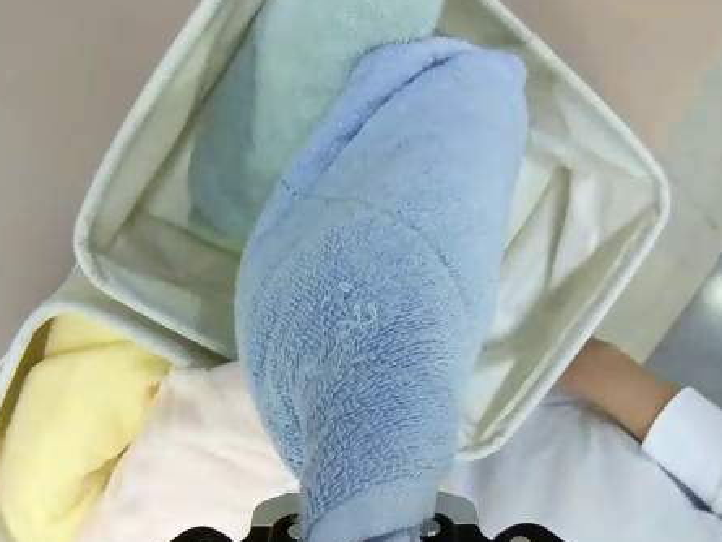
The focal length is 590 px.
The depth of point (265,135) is 11.5 in.
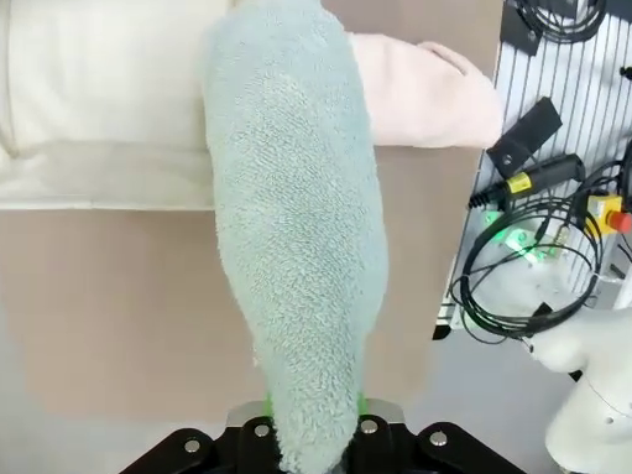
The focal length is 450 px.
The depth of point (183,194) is 13.7 in.
